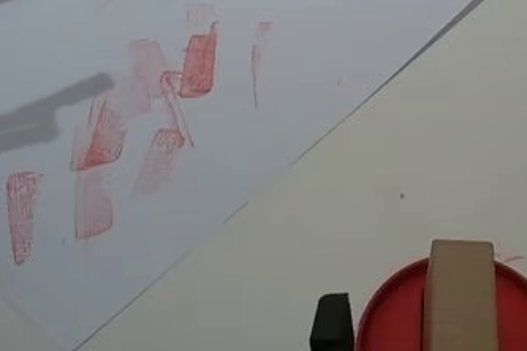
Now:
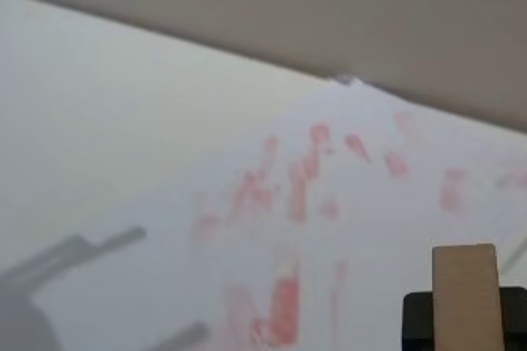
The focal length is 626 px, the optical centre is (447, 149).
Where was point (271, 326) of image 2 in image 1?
[184, 79]
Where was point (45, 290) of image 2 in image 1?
out of view
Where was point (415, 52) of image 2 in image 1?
out of view
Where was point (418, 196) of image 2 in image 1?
out of view
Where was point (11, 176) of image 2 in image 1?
out of view
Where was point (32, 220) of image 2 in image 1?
out of view
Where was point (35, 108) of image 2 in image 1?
out of view
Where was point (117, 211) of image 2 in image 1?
out of view
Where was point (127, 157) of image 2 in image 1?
out of view
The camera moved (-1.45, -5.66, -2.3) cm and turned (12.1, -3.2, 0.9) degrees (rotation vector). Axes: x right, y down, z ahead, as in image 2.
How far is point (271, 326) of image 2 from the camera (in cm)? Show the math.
In image 1: (184, 79)
Lens distortion: small
Corrected for the turn = (184, 79) rotated by (-12.1, 3.2, -0.9) degrees = (224, 216)
Parallax in y = 216 - 326 = -110 px
Pixels from centre = 216 - 149 = 67 px
Depth = (focal length * move down - pixels from centre * move ahead) / parallax = (626 * (-5.66) - 67 * (-2.3)) / (-110) = (-3543.16 - (-154.1)) / (-110) = -3389.06 / (-110) = 30.8 cm
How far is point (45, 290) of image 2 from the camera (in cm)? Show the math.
In image 1: out of view, so can't triangulate
Estimated depth ≈ 31.1 cm
